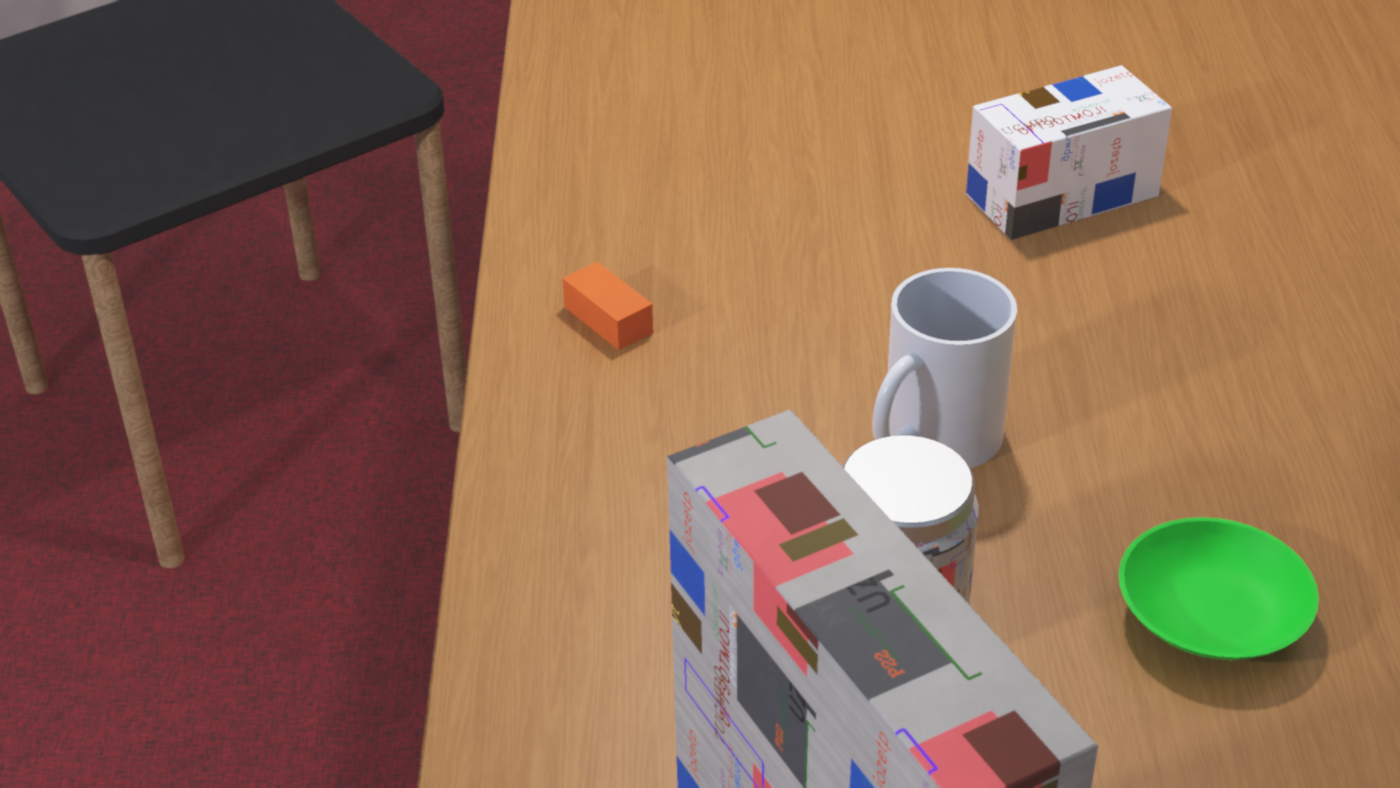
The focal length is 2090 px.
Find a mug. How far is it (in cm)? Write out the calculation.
Position in the image: (949, 373)
Endpoints: (889, 355), (1009, 375)
Size in the image = √((1009 - 889)² + (375 - 355)²) = 122 px
Actual size ≈ 7.2 cm
Depth = focal length × actual size / size in the image = 2090 × 7.2 / 122 = 123.3 cm
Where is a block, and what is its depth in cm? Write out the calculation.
Position in the image: (608, 305)
Endpoints: (570, 274), (645, 335)
Size in the image = √((645 - 570)² + (335 - 274)²) = 97 px
Actual size ≈ 6.7 cm
Depth = focal length × actual size / size in the image = 2090 × 6.7 / 97 = 144.4 cm
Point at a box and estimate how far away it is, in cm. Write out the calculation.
Position in the image: (1067, 151)
Endpoints: (967, 179), (1169, 124)
Size in the image = √((1169 - 967)² + (179 - 124)²) = 209 px
Actual size ≈ 14.4 cm
Depth = focal length × actual size / size in the image = 2090 × 14.4 / 209 = 144.0 cm
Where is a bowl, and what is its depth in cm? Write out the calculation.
Position in the image: (1218, 588)
Endpoints: (1119, 569), (1317, 608)
Size in the image = √((1317 - 1119)² + (608 - 569)²) = 202 px
Actual size ≈ 11.0 cm
Depth = focal length × actual size / size in the image = 2090 × 11.0 / 202 = 113.8 cm
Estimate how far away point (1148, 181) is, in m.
1.49
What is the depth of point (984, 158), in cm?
146.2
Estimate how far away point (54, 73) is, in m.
2.26
